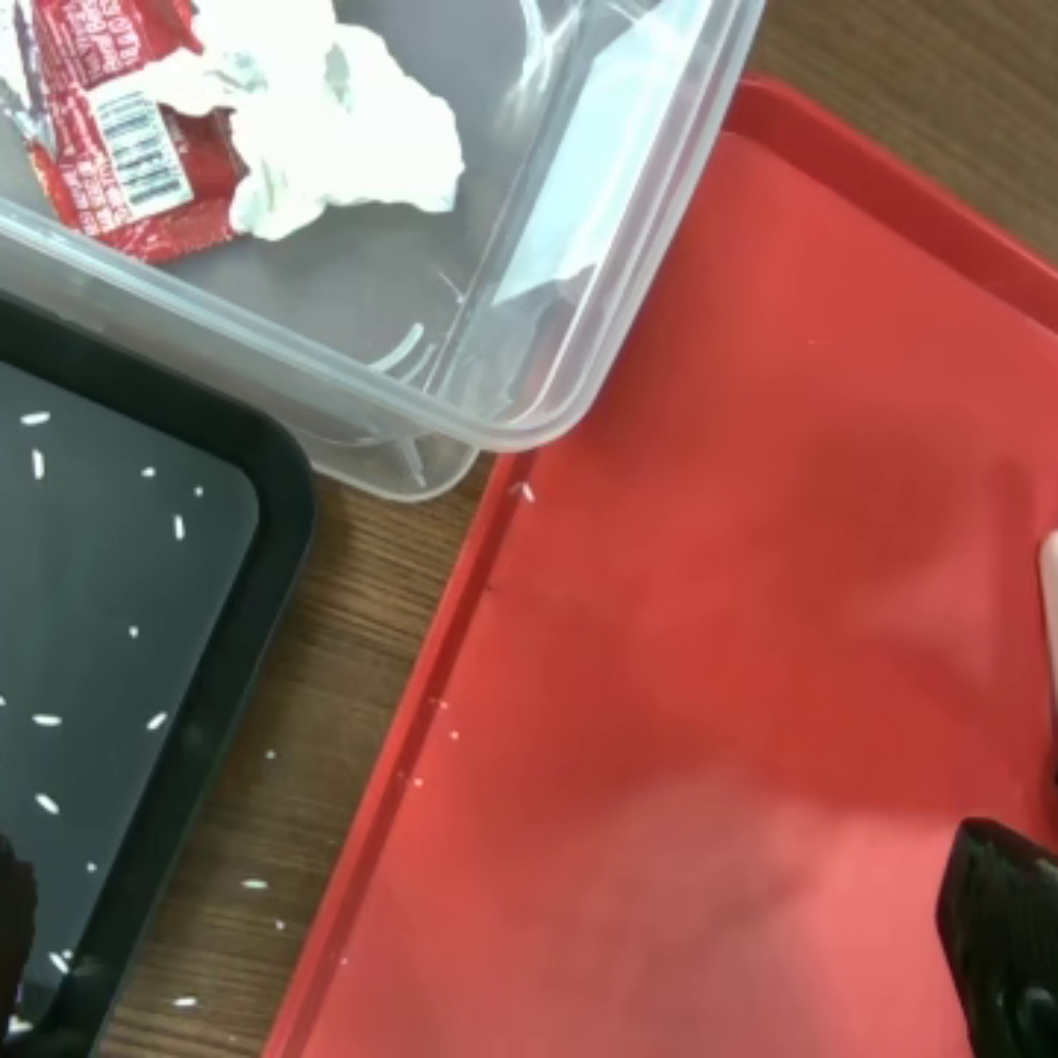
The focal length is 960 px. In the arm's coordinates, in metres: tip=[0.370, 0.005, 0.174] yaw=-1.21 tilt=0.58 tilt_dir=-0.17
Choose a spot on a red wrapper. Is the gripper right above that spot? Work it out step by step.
Red wrapper: pixel (136, 174)
Spot straight below the gripper: (277, 672)
Offset right in the picture: about -0.040 m
Offset up in the picture: about 0.129 m
Picture right, in the arm's axes = (cos(yaw), sin(yaw)) = (cos(-1.21), sin(-1.21)) = (0.353, -0.936)
Picture up, in the arm's axes = (-sin(yaw), cos(yaw)) = (0.936, 0.353)
Move = offset right * picture right + offset up * picture up = -0.040 * (0.353, -0.936) + 0.129 * (0.936, 0.353) = (0.107, 0.083) m
Goal = tip + move = (0.370, 0.005) + (0.107, 0.083) = (0.477, 0.088) m
Distance to move = sqrt(0.107^2 + 0.083^2) = 0.135 m
Lined up (within 0.02 m)? 0.135 >= 0.02, so no
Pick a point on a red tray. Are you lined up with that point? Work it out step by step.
Red tray: pixel (724, 706)
Spot straight below the gripper: (277, 672)
Offset right in the picture: about 0.146 m
Offset up in the picture: about -0.016 m
Picture right, in the arm's axes = (cos(yaw), sin(yaw)) = (cos(-1.21), sin(-1.21)) = (0.353, -0.936)
Picture up, in the arm's axes = (-sin(yaw), cos(yaw)) = (0.936, 0.353)
Move = offset right * picture right + offset up * picture up = 0.146 * (0.353, -0.936) + (-0.016) * (0.936, 0.353) = (0.037, -0.142) m
Goal = tip + move = (0.370, 0.005) + (0.037, -0.142) = (0.407, -0.137) m
Distance to move = sqrt(0.037^2 + (-0.142)^2) = 0.147 m
Lined up (within 0.02 m)? 0.147 >= 0.02, so no
